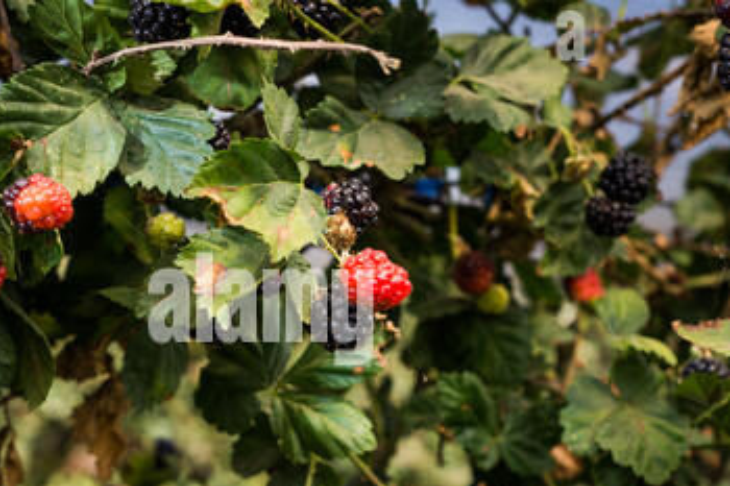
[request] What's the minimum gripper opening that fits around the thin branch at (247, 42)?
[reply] 3 mm
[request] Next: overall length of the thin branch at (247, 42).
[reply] 104 mm
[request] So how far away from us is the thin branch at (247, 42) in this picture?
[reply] 401 mm
